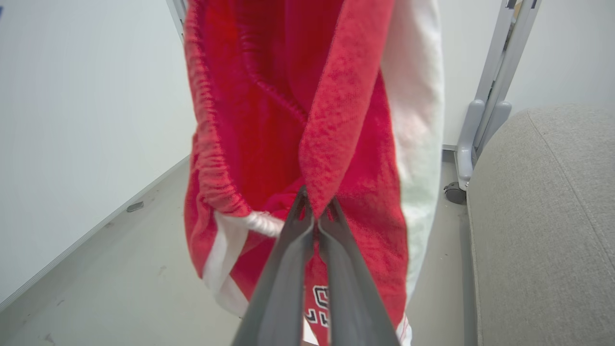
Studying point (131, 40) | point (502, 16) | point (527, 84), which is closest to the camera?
point (502, 16)

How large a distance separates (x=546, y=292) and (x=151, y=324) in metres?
0.687

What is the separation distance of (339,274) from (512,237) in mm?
363

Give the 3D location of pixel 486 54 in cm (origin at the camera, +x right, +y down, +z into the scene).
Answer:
(47.0, -31.0, 59.6)

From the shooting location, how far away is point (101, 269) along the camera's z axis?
2.099ft

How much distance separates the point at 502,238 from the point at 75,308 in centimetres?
91.8

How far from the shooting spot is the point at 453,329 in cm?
43.7

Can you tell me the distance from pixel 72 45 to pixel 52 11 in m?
0.076

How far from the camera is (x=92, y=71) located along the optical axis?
1.932ft

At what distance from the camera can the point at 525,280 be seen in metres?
0.259

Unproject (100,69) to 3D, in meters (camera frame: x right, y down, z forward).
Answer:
(-0.544, -0.274, 0.602)

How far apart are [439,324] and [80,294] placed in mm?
856

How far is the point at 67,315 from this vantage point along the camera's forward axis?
545 millimetres

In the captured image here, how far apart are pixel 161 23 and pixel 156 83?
185mm

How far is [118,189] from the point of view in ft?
2.302

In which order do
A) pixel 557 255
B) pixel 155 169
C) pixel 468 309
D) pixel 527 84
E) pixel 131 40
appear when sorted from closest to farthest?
1. pixel 557 255
2. pixel 468 309
3. pixel 527 84
4. pixel 131 40
5. pixel 155 169

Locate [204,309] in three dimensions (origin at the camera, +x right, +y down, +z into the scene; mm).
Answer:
(-227, 307, 524)

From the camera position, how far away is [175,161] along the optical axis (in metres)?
0.858

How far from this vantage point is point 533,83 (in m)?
0.590

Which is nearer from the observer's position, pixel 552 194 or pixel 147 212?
pixel 552 194

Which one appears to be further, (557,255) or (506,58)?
(506,58)

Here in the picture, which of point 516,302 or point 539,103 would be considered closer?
point 516,302

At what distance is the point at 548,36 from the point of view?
52.5 cm
